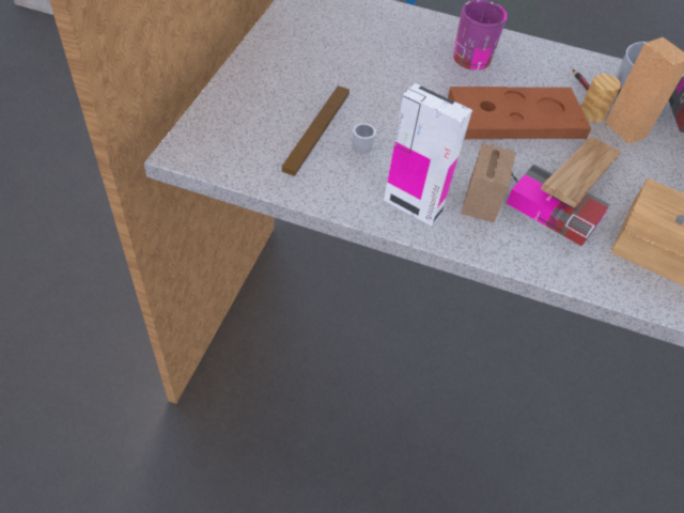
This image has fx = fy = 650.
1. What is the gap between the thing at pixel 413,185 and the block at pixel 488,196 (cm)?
Around 2.7 cm.
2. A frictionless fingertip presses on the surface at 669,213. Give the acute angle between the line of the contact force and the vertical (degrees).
Around 1°.
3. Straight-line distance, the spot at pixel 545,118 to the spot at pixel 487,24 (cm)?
Around 17.3 cm.
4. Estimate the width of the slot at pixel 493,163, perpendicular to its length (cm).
Around 1.0 cm.
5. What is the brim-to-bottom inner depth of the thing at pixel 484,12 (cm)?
Around 8.2 cm.
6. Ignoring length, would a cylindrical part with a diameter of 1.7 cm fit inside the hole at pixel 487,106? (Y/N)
Y.
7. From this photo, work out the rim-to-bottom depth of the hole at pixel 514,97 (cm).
Around 0.5 cm.
